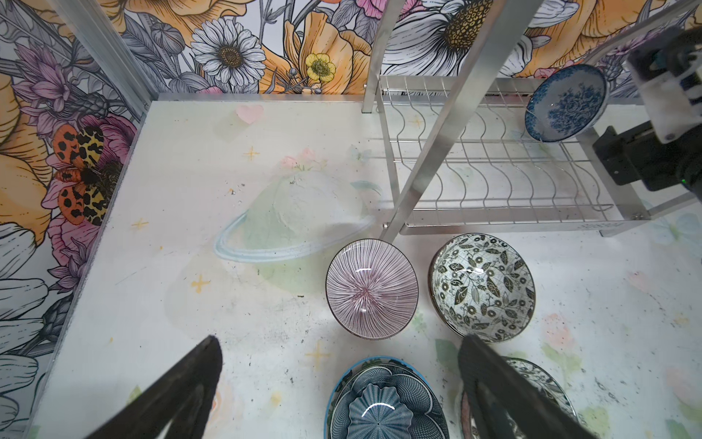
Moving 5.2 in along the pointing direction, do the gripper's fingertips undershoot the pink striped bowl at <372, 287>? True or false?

true

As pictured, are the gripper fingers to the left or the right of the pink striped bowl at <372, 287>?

left

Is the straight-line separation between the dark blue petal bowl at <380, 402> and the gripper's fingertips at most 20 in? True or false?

true

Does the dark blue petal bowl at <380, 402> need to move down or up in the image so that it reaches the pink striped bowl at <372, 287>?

up

